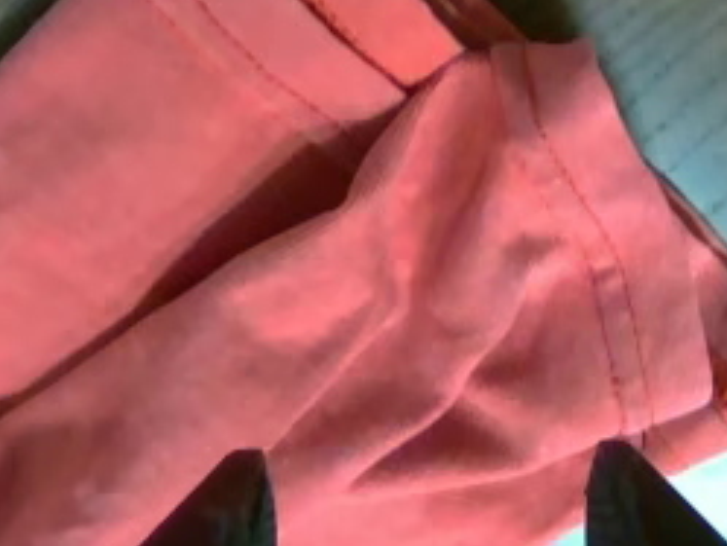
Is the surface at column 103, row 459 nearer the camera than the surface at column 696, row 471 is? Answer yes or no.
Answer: Yes.
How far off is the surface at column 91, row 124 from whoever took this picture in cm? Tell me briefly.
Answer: Close to 16.6 centimetres.
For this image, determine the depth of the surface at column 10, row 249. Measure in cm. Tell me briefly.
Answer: Roughly 18.0 centimetres.
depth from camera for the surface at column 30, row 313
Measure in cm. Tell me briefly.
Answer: About 18.9 centimetres.
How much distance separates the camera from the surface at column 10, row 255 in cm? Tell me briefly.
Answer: The surface at column 10, row 255 sits about 18.1 centimetres away.
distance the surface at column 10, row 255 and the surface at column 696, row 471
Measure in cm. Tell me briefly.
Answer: Approximately 15.7 centimetres.
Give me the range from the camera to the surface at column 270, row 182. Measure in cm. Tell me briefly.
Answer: Roughly 17.2 centimetres.
